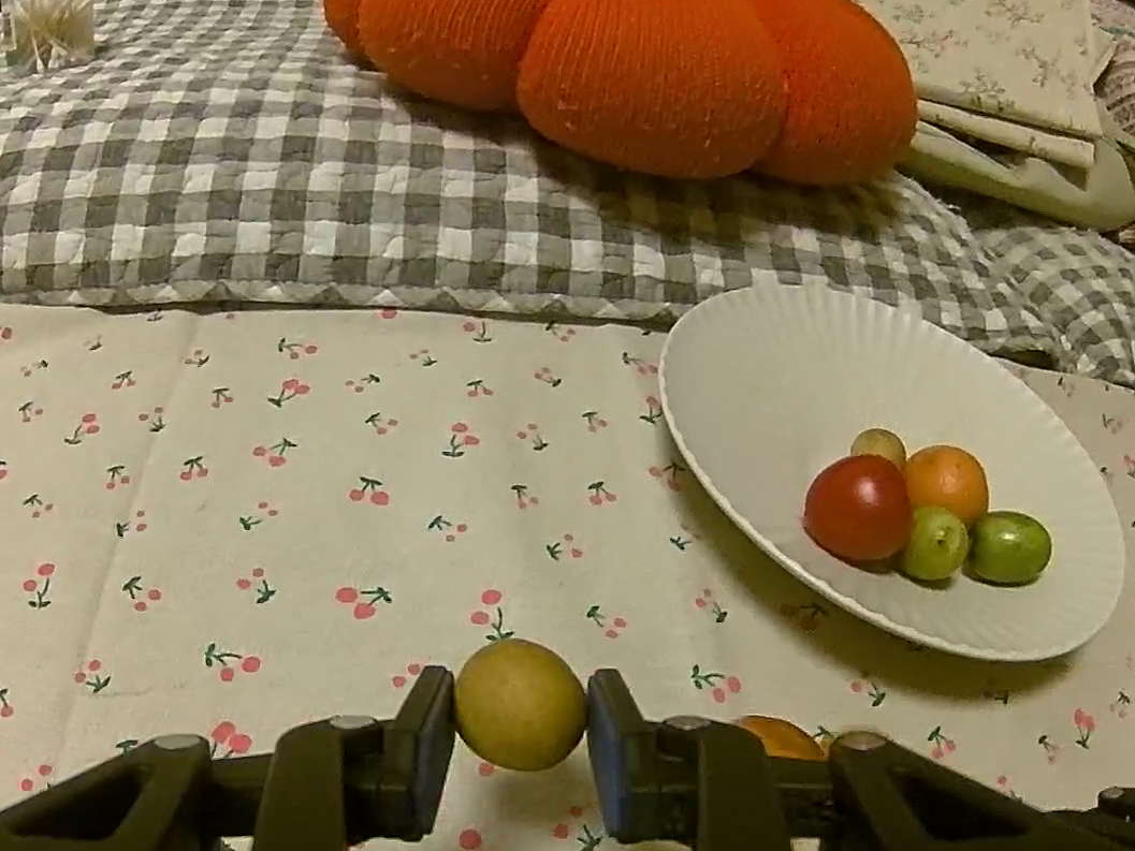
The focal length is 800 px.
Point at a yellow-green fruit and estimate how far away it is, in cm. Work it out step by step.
Pixel: (518, 695)
Endpoints: (520, 640), (520, 769)
Apparent size = 769 - 640 = 129 px
True size: about 2.4 cm
Distance from the camera = focal length * true size / apparent size = 800 * 2.4 / 129 = 14.9 cm
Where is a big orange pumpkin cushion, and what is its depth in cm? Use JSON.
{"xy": [690, 65], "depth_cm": 31.9}
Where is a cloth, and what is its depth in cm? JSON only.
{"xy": [46, 540], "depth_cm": 24.6}
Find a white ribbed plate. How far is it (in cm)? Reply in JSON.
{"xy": [774, 376], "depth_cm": 33.8}
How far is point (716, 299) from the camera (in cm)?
34.1
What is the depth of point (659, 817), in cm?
10.5
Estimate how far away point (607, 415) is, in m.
0.330
